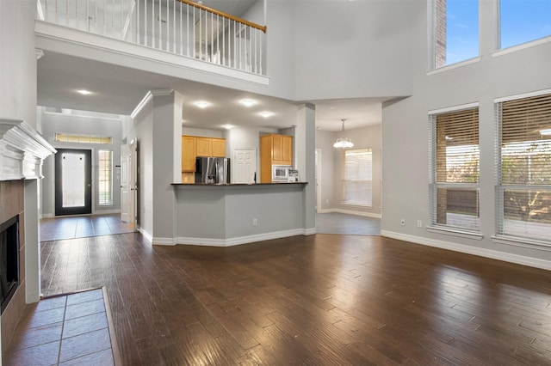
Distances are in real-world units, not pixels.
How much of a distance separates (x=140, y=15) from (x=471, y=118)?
6.29 m

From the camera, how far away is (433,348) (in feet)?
6.12

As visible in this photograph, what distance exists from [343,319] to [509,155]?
348cm

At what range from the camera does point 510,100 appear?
150 inches

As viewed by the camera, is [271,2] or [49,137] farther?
[49,137]

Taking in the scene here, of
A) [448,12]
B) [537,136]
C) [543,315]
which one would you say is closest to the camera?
[543,315]

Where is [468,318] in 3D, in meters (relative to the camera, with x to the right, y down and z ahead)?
(1.57, 1.10, 2.26)

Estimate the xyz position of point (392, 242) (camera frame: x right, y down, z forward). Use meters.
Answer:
(2.04, 1.04, 4.86)

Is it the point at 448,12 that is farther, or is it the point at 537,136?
the point at 448,12

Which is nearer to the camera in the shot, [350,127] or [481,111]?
[481,111]

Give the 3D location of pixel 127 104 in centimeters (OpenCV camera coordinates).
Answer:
(-296, -158, 558)

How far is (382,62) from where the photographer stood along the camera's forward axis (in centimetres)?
497

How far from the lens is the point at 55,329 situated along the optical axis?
2119 millimetres

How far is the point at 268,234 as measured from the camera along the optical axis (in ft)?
16.8

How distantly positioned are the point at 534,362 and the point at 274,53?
199 inches

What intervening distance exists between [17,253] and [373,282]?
3.29 meters

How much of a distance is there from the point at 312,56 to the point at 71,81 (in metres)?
3.99

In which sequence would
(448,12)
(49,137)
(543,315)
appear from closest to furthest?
(543,315) < (448,12) < (49,137)

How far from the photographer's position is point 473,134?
4.25m

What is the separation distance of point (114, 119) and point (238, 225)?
6506 mm

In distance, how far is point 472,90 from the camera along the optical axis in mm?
4168

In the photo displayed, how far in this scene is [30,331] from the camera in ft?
6.86

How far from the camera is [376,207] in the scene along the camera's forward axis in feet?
26.3
